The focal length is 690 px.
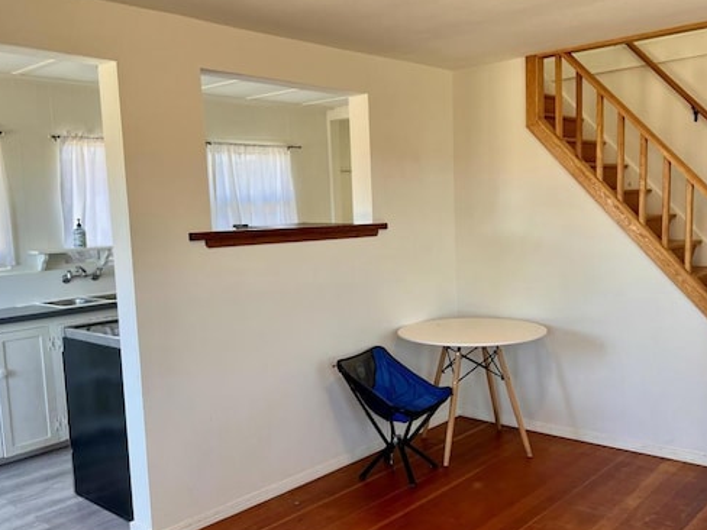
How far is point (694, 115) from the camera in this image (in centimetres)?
395

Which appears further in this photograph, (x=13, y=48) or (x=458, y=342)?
(x=458, y=342)

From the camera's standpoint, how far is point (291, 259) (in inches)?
140

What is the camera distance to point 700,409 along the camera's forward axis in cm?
360

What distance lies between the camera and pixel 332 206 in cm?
681

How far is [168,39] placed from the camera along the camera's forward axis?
3041 millimetres

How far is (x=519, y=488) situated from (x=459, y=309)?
1.47 meters

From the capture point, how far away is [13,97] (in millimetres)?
4668

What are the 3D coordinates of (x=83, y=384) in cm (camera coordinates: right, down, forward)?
(-131, 58, 343)

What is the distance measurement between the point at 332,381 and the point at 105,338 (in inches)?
46.9

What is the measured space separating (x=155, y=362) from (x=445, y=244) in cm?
217

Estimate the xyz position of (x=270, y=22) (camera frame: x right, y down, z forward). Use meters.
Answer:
(-0.37, -1.09, 3.19)

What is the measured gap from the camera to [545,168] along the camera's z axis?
4.11 metres

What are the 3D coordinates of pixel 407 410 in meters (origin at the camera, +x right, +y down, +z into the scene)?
(0.27, 0.73, 3.44)

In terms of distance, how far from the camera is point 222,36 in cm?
323

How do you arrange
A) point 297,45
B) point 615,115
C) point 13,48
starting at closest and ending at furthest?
1. point 13,48
2. point 297,45
3. point 615,115

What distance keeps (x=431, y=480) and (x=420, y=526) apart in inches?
20.9

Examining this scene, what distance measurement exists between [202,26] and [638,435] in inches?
123

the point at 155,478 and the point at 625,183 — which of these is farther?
the point at 625,183

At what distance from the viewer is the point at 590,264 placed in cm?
397

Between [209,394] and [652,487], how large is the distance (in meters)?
2.22

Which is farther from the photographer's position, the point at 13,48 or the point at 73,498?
the point at 73,498

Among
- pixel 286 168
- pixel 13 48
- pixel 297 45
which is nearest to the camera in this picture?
pixel 13 48
